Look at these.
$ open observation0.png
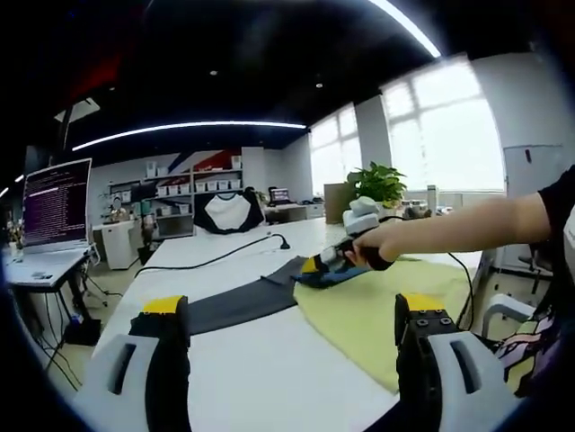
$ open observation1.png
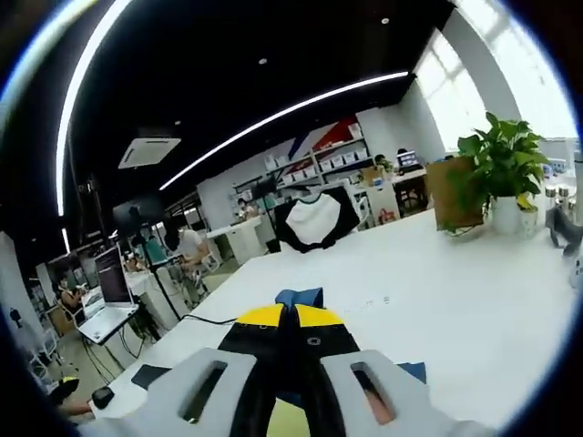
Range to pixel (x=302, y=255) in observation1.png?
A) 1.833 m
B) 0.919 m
B) 0.919 m
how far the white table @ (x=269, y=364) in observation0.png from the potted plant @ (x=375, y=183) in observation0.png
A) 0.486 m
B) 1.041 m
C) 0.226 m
B) 1.041 m
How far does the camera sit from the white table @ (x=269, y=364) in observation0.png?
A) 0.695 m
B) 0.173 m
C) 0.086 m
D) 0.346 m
B) 0.173 m
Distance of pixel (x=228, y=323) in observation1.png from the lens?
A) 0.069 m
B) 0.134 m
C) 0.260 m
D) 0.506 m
D) 0.506 m
